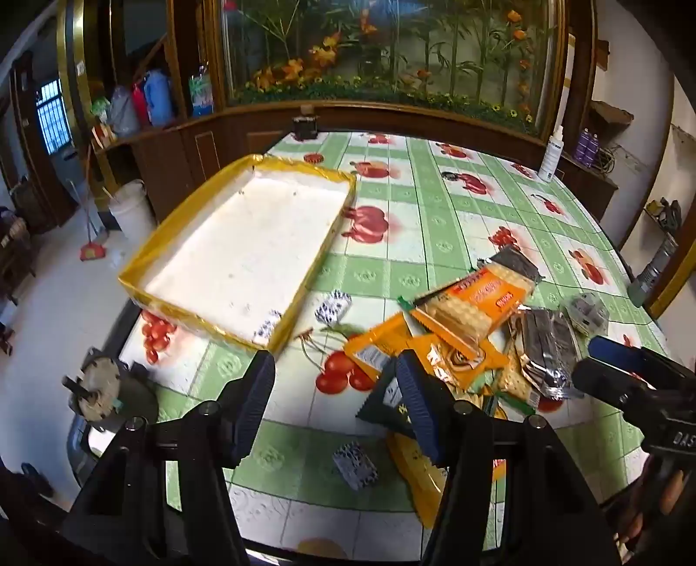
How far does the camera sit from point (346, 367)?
Measured from the camera, point (346, 367) is 21.3 centimetres away.
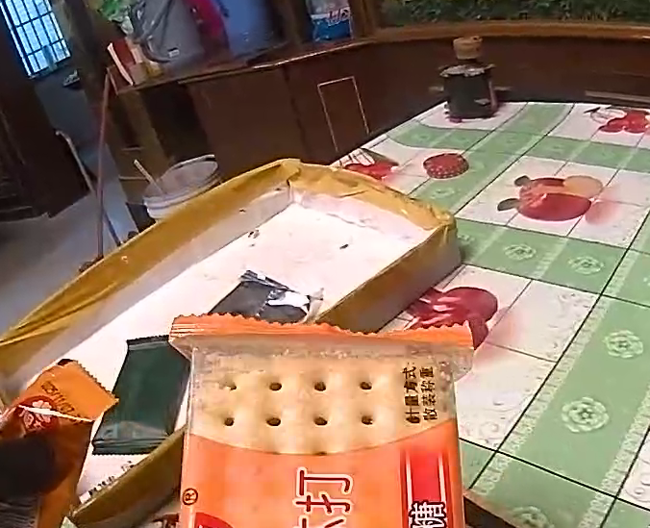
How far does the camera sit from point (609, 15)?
Measured from the camera, point (609, 15) is 110.5 centimetres away.
